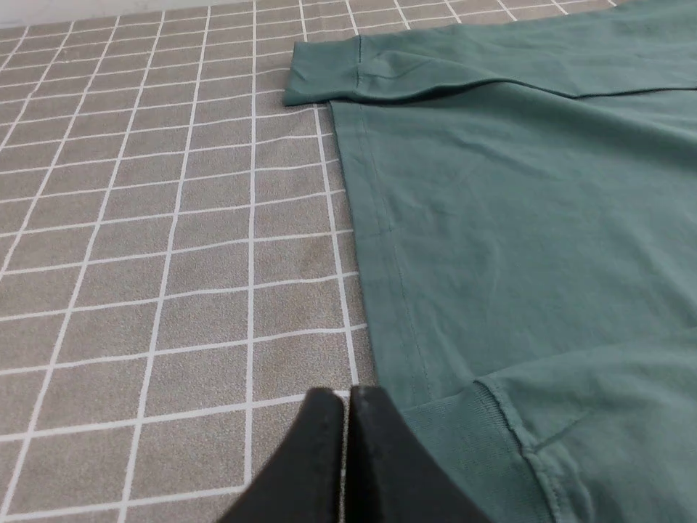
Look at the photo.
How far is pixel <693, 109> from me, looking through this camera, in millimetres? -> roughly 452 mm
distance pixel <693, 109> and pixel <374, 38>
Report lengths in millimetres. -> roughly 266 mm
Can you tell me which is farther away, pixel <326, 154> or pixel <692, 208>? -> pixel <326, 154>
Work out which of pixel <149, 306> and pixel <374, 38> is closer to the camera. -> pixel <149, 306>
Seen from the camera, which is farther off, pixel <240, 388> or pixel <583, 192>? -> pixel <583, 192>
